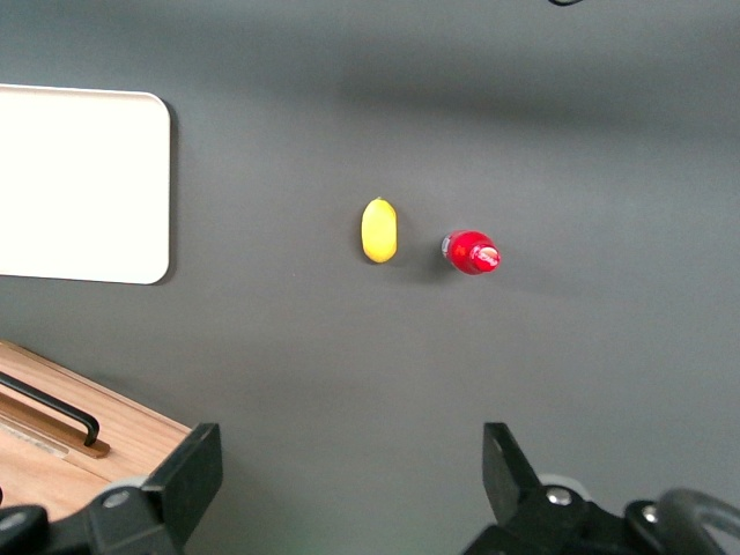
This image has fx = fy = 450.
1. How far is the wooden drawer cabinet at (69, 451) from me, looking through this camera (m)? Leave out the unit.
0.512
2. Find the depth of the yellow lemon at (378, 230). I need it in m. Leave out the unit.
0.576
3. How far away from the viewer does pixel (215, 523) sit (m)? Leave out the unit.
0.664
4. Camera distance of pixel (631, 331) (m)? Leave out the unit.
0.627
